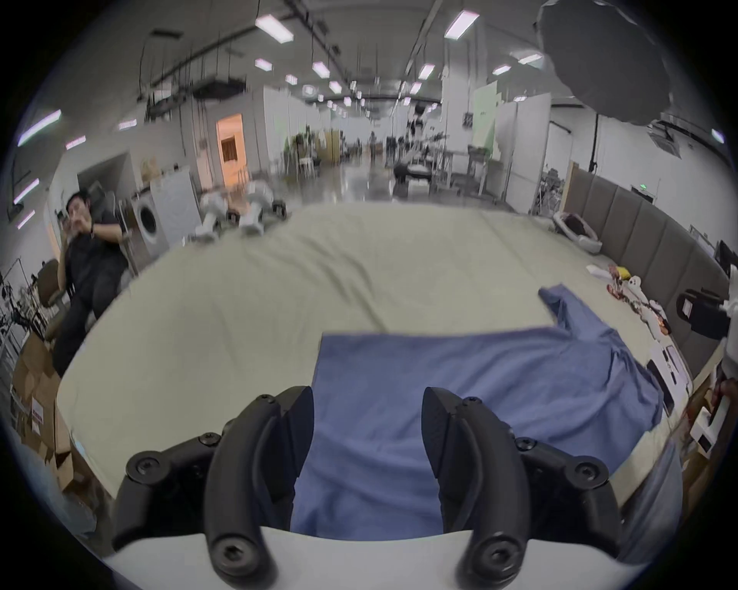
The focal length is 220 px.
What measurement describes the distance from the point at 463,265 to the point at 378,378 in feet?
1.26

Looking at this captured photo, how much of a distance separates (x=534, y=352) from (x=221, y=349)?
0.56m

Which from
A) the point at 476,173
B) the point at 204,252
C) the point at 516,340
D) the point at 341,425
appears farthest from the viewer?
the point at 476,173

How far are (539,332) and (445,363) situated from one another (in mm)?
227

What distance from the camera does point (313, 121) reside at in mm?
5075

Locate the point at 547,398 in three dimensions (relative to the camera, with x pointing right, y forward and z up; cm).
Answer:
(27.8, 24.0, -16.0)

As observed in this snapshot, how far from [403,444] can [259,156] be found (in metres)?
7.54

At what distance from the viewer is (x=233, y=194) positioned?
14.286 ft

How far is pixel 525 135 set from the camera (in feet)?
6.35

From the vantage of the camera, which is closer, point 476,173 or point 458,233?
point 458,233

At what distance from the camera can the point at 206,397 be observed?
9.82 inches

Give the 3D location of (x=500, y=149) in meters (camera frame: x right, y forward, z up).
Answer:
(2.246, 2.736, 2.515)

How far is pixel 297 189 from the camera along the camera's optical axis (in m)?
3.93

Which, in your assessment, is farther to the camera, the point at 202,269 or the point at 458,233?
the point at 458,233

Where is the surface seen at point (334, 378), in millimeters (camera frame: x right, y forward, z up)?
(-48, 292, -117)

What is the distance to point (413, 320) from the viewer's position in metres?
0.38

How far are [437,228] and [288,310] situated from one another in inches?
22.80

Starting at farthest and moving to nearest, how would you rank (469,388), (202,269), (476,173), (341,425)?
(476,173)
(202,269)
(469,388)
(341,425)

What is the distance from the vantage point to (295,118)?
493.4cm

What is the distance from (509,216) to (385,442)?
1127 mm

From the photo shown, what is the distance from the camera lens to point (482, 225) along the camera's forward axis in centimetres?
78.1

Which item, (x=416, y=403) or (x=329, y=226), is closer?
(x=416, y=403)

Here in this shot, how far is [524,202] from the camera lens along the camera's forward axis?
2.30 meters
